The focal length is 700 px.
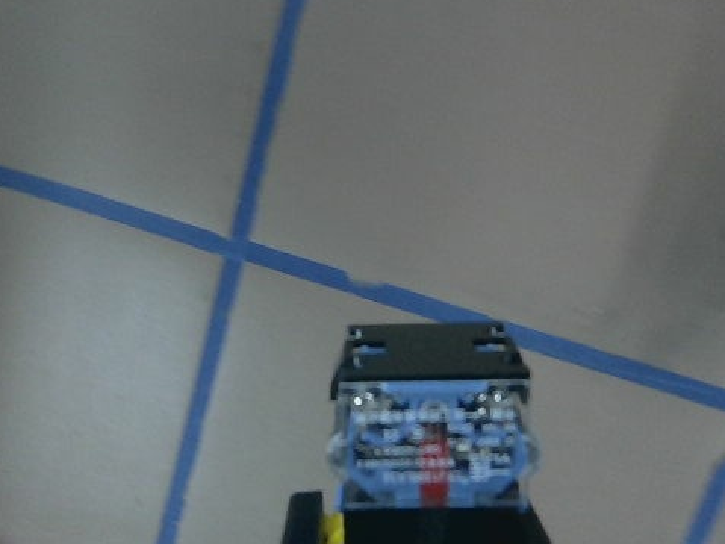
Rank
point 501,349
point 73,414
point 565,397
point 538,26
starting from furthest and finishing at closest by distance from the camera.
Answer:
point 73,414 → point 565,397 → point 538,26 → point 501,349

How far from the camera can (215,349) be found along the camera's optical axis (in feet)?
1.124

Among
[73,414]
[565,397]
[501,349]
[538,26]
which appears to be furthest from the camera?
[73,414]

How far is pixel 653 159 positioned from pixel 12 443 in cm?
34.4

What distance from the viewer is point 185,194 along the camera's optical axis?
0.332 meters

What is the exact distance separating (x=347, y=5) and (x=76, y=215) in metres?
0.163

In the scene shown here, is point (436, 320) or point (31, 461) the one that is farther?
point (31, 461)

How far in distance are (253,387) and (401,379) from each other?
23.1 centimetres

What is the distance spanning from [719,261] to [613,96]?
85 millimetres

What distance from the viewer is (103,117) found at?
1.086ft

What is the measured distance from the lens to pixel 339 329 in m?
0.333

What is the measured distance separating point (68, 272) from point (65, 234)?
0.74 inches

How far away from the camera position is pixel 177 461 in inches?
13.99

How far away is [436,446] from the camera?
12.1cm

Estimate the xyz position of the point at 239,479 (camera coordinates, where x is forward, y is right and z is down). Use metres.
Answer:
(0.352, -0.062, 0.105)

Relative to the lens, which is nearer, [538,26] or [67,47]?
[538,26]

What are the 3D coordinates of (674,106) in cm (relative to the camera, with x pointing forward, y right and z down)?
(29.8, 13.1, -7.0)

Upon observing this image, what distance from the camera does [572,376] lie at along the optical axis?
322 millimetres

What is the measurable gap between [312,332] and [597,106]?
0.162 metres

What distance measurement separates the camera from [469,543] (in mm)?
126

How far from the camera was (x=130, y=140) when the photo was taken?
331mm

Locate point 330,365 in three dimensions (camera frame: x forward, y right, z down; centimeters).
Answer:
(33.6, -1.5, 4.5)
